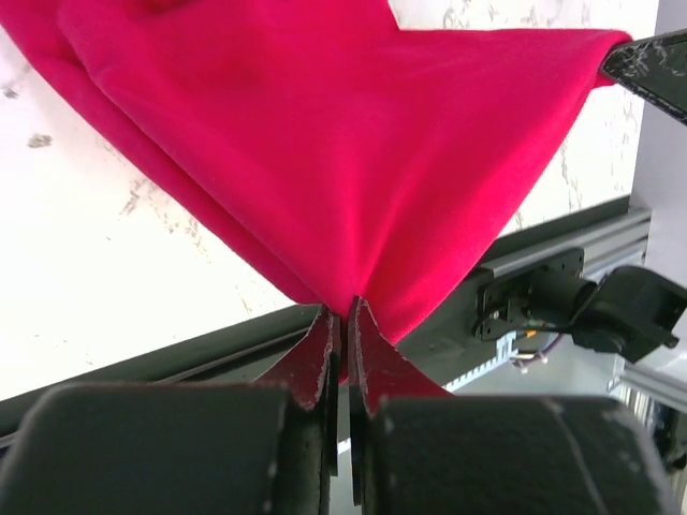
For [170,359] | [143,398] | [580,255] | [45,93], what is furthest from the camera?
[580,255]

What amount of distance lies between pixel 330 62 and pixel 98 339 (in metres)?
0.223

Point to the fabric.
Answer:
(344,140)

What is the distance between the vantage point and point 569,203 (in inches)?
20.55

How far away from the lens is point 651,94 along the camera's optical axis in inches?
8.12

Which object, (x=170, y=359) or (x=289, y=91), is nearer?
(x=289, y=91)

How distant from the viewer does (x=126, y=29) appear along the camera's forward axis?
0.206 metres

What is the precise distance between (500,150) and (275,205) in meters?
0.101

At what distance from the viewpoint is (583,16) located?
0.451 metres

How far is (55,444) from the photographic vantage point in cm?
3.2

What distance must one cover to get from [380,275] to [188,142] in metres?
0.103

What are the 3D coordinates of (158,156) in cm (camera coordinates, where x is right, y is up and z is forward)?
(-8.9, 4.8, 19.4)

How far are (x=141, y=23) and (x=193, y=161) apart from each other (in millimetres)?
95

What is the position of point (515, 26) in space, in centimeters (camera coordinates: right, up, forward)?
(15.9, 22.2, 39.7)

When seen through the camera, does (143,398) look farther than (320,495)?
No

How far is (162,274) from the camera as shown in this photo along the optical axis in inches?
10.72

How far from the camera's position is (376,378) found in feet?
0.265

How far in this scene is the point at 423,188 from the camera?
0.578 ft
